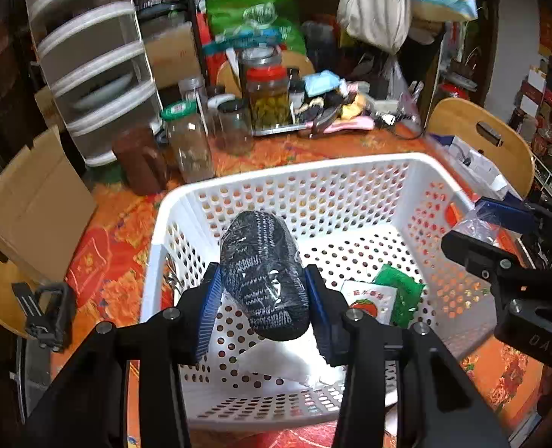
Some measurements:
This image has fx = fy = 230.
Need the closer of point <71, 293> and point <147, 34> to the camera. point <71, 293>
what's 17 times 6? 17 times 6 is 102.
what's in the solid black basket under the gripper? The basket is actually white and full of holes, and it has a green packet and some white items in it.
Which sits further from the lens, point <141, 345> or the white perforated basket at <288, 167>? white perforated basket at <288, 167>
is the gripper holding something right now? Yes, it has a dark, shiny wrapped item between its fingers.
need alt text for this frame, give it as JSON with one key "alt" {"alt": "Robot gripper holding a dark wrapped item above a white perforated basket on an orange patterned surface, with jars and clutter behind"}
